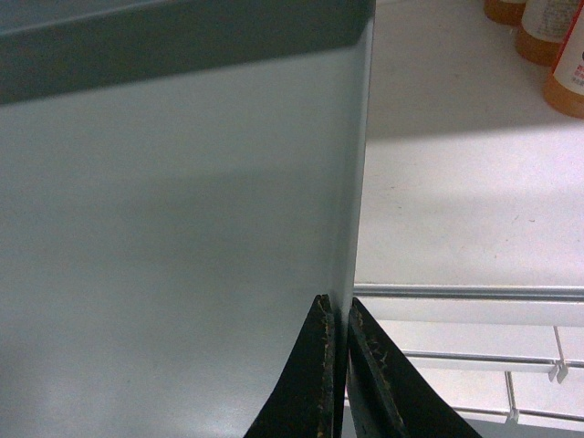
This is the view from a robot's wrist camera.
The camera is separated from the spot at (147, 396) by 11.6 centimeters.
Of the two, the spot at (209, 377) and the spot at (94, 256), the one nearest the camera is the spot at (209, 377).
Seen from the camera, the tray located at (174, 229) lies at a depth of 13.5 centimeters.
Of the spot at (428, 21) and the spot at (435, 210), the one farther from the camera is the spot at (428, 21).
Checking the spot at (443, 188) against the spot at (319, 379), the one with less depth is the spot at (319, 379).
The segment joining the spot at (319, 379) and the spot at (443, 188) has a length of 24.5 centimeters.
